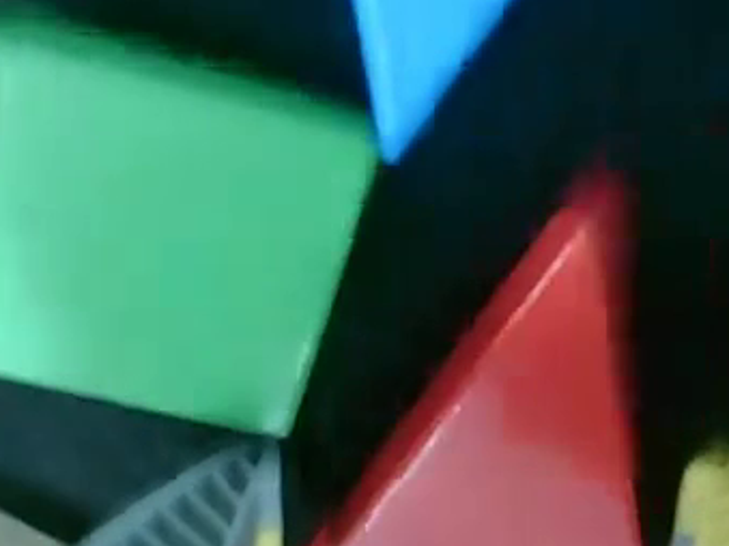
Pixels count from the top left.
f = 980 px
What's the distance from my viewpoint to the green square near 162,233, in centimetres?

8.5 cm.

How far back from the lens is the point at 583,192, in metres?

0.093 m.

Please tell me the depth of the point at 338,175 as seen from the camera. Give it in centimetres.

8.3 cm.

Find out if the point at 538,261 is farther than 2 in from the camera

Yes.

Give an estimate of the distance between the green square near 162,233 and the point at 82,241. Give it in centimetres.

0.7 cm.

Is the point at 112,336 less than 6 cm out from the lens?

No.

